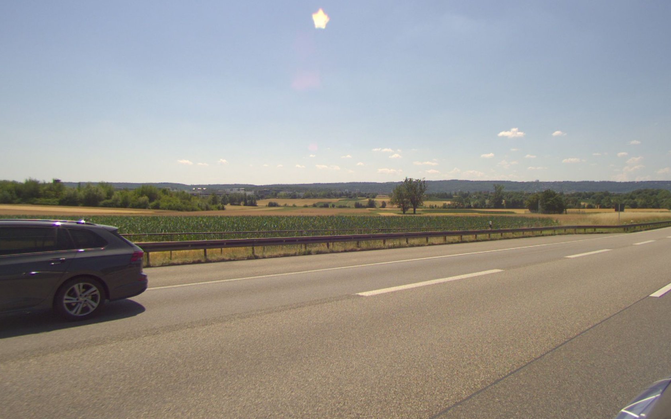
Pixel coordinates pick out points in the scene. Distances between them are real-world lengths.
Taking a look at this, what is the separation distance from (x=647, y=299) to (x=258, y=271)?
27.9 ft

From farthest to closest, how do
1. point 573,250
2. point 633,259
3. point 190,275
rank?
point 573,250 → point 633,259 → point 190,275

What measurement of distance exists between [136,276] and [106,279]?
431 mm

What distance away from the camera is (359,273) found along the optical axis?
10611 millimetres

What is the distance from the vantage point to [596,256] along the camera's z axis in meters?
15.2

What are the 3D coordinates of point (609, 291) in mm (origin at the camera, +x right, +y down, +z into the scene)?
(5507, 1596, 8190)

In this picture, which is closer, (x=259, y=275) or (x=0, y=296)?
(x=0, y=296)

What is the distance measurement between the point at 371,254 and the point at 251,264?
5319 millimetres

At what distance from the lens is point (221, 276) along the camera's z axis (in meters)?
10.0

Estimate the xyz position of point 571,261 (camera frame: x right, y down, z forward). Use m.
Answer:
(7.94, 1.70, 13.72)

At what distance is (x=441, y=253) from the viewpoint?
16.4m

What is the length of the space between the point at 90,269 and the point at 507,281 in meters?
8.60

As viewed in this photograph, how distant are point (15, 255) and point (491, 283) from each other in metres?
8.80

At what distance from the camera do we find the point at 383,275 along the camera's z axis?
10.2 meters

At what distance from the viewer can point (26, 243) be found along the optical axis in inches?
216

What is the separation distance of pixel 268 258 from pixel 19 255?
9.63 meters

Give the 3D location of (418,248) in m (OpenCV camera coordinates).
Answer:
(4.02, 1.83, 19.40)

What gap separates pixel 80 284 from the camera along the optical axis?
561 cm

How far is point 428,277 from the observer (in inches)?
386

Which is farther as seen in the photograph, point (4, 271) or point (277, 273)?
point (277, 273)

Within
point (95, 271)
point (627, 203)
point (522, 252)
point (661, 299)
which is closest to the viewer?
point (95, 271)

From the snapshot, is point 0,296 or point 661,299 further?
point 661,299

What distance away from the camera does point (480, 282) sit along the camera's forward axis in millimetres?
9191
